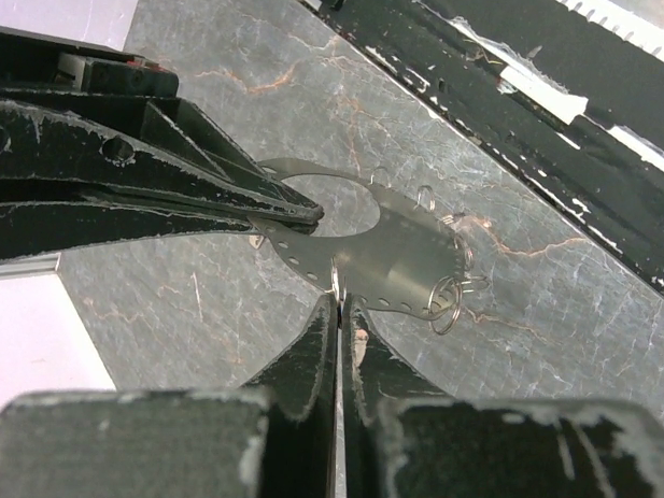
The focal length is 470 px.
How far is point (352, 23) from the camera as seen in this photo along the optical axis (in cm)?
45.4

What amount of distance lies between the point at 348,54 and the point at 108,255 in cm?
56.7

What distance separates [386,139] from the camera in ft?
1.45

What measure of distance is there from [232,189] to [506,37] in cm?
29.9

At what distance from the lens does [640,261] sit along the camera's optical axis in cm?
31.8

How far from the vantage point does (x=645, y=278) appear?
1.041ft

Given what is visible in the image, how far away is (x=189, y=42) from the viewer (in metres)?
0.62

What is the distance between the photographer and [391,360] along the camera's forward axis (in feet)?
0.31

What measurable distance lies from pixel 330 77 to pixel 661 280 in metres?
0.34

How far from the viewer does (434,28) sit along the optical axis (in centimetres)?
40.0

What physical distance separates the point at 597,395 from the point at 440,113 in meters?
0.26

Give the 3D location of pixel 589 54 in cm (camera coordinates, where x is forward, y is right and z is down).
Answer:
(32.5, 18.5, -14.0)

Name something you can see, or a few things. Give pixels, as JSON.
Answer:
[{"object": "keyring", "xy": [400, 253]}]

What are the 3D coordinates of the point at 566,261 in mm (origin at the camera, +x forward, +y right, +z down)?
(350, 180, 10)

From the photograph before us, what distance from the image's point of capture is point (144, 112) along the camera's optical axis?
181 mm

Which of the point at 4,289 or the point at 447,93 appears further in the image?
the point at 4,289

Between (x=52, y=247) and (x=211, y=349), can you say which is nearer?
(x=52, y=247)

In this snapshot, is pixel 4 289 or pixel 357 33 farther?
pixel 4 289
